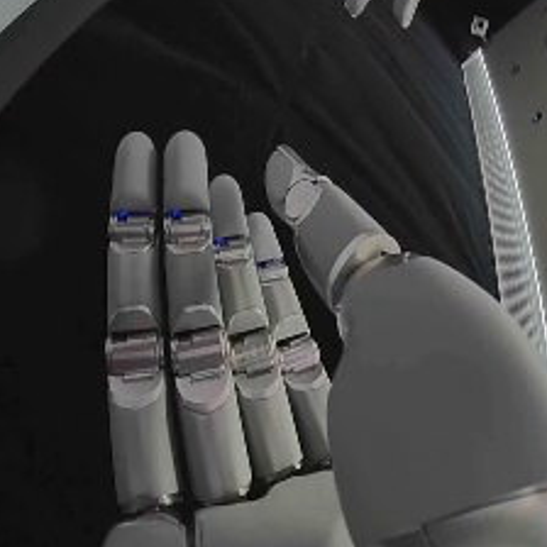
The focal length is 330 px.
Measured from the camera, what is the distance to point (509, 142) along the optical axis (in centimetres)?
178.5

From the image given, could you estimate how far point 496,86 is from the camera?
2.110 m

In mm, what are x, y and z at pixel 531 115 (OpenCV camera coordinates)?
(1698, -898, 1662)

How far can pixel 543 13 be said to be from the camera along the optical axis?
182.1cm

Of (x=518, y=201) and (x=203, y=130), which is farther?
(x=518, y=201)

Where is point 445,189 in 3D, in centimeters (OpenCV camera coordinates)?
(81.0, -33.3, 139.8)

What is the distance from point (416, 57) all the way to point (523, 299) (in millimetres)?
1375

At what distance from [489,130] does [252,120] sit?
6.791ft

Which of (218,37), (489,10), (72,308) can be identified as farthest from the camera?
(489,10)

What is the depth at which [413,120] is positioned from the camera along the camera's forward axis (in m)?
1.416

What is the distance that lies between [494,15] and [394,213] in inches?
108.17

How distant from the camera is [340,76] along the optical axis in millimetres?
1136

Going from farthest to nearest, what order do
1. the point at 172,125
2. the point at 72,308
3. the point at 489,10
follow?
the point at 489,10 → the point at 172,125 → the point at 72,308

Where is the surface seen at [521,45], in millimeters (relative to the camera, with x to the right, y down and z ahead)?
(2002, -1620, 1985)

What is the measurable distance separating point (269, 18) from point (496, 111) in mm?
2020

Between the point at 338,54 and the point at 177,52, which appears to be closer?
the point at 177,52

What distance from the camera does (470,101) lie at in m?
2.307

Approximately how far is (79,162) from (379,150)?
3.173 feet

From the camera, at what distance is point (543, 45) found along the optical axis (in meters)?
1.727

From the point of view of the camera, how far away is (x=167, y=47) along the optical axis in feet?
2.362

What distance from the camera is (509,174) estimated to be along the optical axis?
1.662 metres

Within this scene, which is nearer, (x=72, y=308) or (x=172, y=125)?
(x=72, y=308)

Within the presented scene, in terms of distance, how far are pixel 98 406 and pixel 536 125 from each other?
8.012 feet
